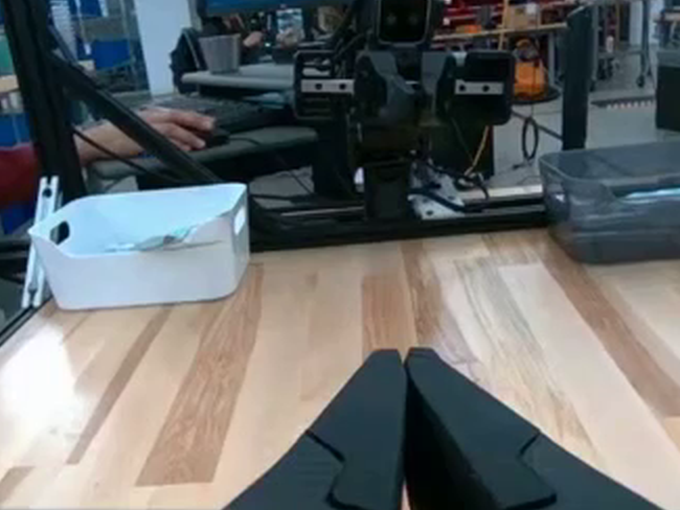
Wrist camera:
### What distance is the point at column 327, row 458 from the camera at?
0.068 m from the camera.

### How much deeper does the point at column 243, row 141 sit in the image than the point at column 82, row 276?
Just about 0.469 m.

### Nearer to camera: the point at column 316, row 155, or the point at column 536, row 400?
The point at column 536, row 400 is the nearer one.

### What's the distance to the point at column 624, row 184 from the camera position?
Depth: 0.738 m.

